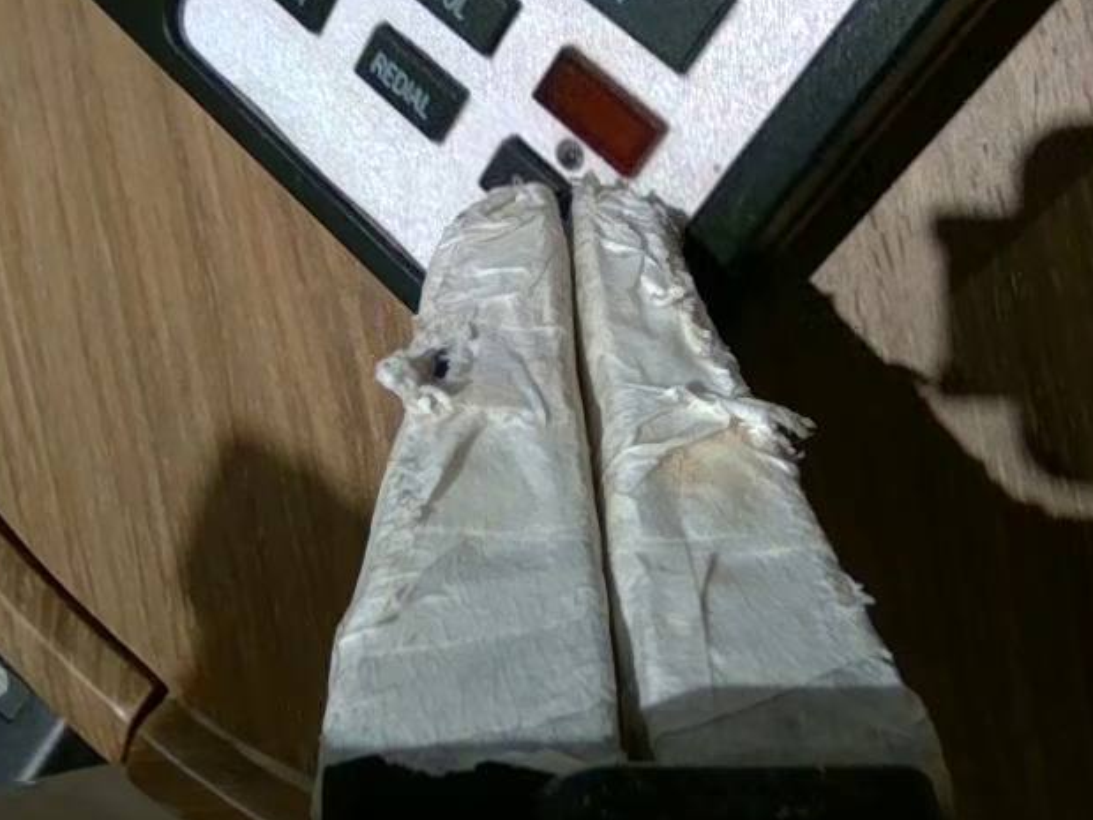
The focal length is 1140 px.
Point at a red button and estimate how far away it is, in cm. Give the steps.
Position in the image: (588, 103)
Edges: (547, 71), (647, 153)
Size in pixels = √((647 - 547)² + (153 - 71)²) = 129 px
Actual size ≈ 1.5 cm
Depth = focal length · actual size / size in pixels = 1140 · 1.5 / 129 = 13.3 cm
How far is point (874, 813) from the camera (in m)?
0.061
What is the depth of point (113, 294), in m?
0.214
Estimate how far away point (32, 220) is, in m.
0.221
